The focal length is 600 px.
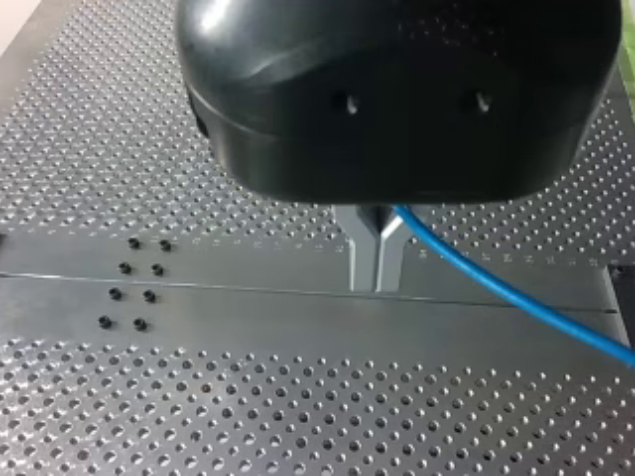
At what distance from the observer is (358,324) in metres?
0.519

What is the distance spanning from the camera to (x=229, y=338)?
0.510m

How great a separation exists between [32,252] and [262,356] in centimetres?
24.9

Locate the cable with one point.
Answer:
[534,308]

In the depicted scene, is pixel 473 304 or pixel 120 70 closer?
pixel 473 304

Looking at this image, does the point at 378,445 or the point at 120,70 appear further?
the point at 120,70

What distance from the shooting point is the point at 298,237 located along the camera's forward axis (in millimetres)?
587

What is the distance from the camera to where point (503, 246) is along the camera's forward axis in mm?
578

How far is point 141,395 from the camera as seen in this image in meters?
0.475

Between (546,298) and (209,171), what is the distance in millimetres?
363

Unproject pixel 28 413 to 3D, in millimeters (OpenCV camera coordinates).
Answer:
(-222, 135, 466)

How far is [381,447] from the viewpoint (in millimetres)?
446

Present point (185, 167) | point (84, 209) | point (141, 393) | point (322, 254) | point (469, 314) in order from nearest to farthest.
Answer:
point (141, 393), point (469, 314), point (322, 254), point (84, 209), point (185, 167)

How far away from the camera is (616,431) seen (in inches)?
17.96

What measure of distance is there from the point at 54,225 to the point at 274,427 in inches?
12.10

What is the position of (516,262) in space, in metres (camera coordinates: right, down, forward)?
(0.188, 0.023, 0.565)

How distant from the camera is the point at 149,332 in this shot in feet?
1.688

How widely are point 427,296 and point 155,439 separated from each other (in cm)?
25.7
